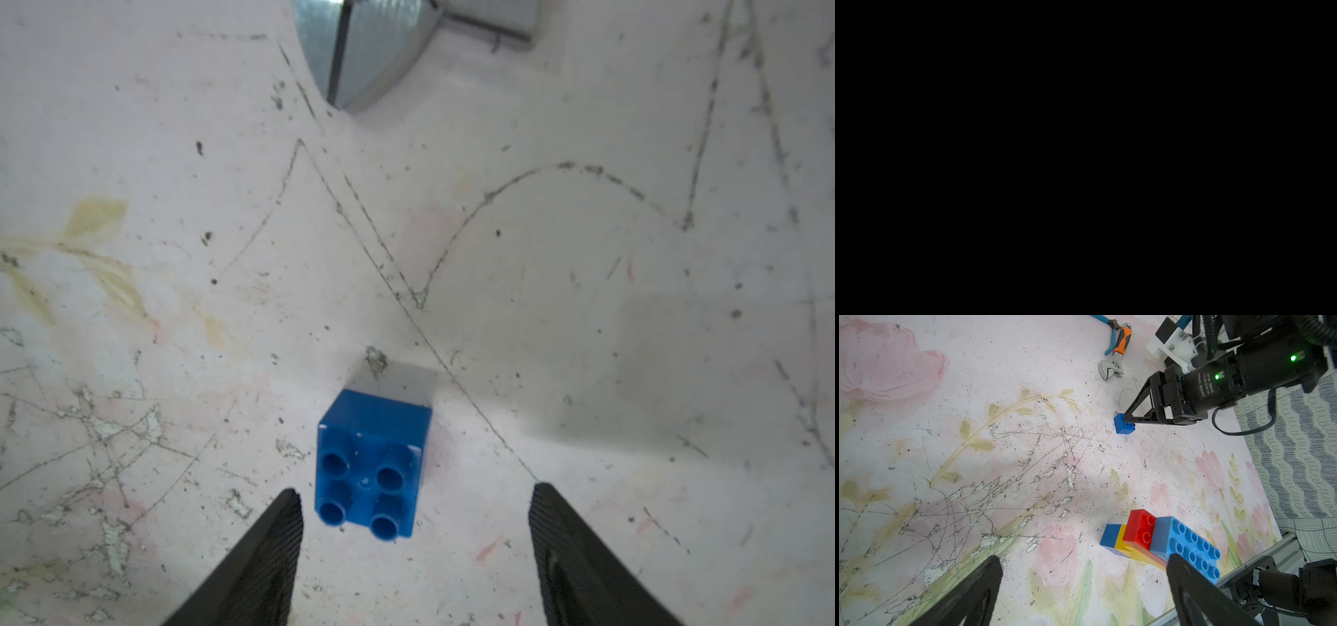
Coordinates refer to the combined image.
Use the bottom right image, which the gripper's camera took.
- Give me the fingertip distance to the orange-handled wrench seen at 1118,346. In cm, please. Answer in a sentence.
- Right now, the orange-handled wrench seen at 1118,346 is 42.9 centimeters from the gripper tips.
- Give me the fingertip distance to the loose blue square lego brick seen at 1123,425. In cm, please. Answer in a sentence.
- Right now, the loose blue square lego brick seen at 1123,425 is 27.0 centimeters from the gripper tips.
